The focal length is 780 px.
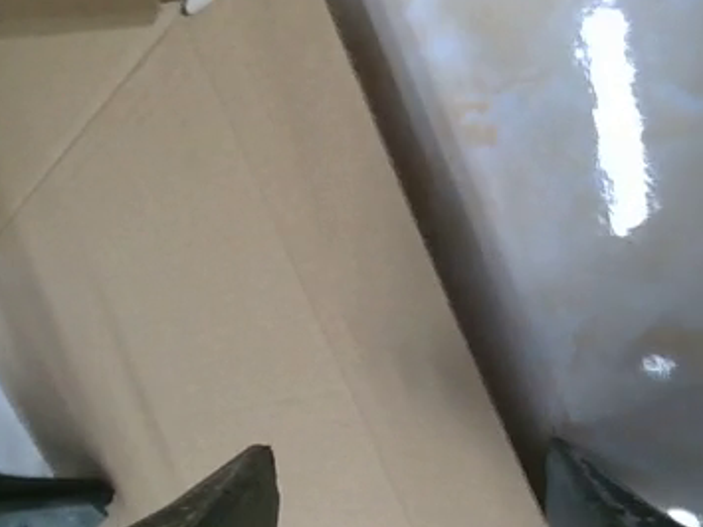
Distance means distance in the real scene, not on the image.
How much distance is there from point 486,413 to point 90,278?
194mm

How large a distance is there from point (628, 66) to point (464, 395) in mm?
77

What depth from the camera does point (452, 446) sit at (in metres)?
0.170

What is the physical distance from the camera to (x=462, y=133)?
0.136m

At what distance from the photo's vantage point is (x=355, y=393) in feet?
0.630

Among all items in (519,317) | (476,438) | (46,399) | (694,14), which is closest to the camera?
(694,14)

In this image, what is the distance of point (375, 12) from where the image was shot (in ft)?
0.467

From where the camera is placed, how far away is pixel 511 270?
0.453 ft

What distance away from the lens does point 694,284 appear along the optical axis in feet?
0.364

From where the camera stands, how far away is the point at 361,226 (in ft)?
0.546

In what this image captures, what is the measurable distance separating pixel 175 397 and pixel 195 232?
0.084m

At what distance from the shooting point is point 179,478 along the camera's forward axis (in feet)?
1.038

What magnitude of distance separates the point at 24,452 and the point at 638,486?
1.601 feet

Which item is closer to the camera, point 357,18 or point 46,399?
point 357,18

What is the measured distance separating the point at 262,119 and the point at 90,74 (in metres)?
0.083

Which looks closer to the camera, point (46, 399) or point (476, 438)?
point (476, 438)

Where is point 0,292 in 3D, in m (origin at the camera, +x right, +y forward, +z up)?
(-0.175, 0.410, -0.016)

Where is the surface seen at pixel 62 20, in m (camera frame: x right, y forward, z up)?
(-0.060, 0.175, 0.050)

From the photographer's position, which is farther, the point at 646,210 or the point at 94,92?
the point at 94,92

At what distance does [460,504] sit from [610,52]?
0.356 ft

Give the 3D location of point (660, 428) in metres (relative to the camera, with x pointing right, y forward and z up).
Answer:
(0.052, 0.124, -0.028)

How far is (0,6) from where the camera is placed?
0.552ft

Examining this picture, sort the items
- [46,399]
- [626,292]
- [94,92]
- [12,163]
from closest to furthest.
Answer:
[626,292]
[94,92]
[12,163]
[46,399]
